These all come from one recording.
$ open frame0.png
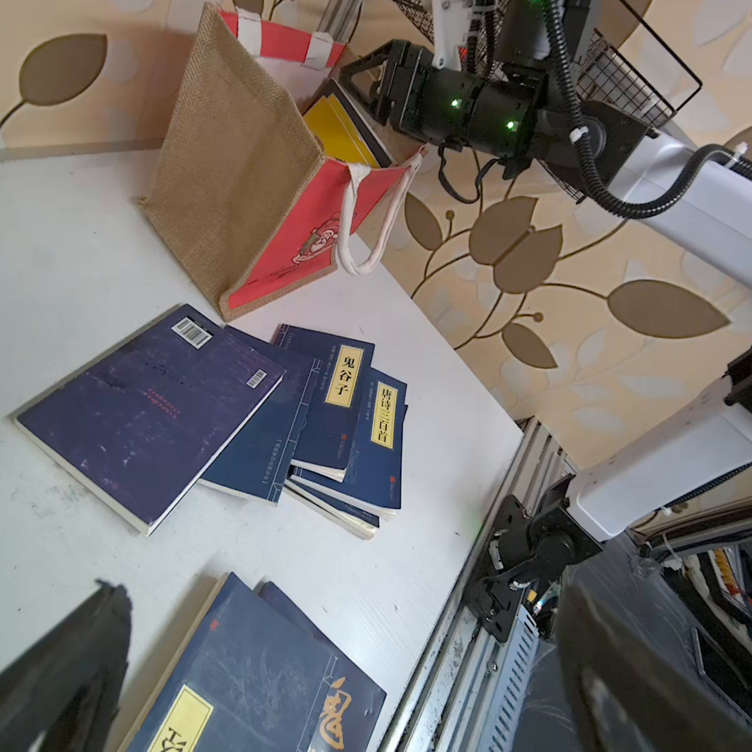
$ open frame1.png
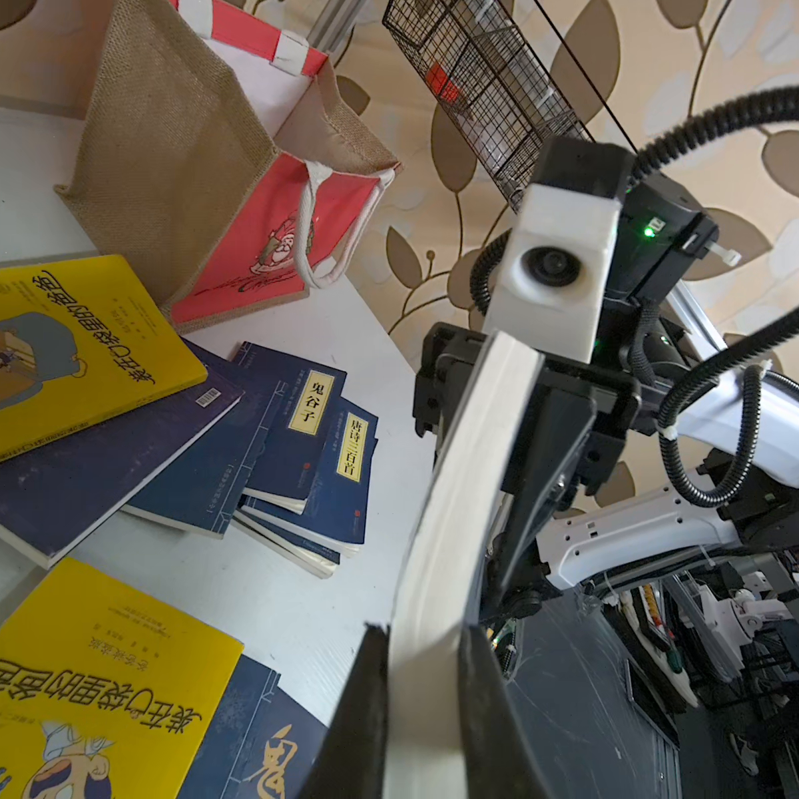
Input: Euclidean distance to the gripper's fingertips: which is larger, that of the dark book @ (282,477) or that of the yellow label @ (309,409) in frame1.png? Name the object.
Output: yellow label
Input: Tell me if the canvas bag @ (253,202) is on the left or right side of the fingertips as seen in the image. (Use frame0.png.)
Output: left
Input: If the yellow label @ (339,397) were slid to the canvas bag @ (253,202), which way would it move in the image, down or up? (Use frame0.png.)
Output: up
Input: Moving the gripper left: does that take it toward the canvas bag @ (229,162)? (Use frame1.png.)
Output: Yes.
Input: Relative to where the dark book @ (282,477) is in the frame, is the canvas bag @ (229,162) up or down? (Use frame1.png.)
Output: up
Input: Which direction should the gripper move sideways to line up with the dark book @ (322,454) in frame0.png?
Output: left
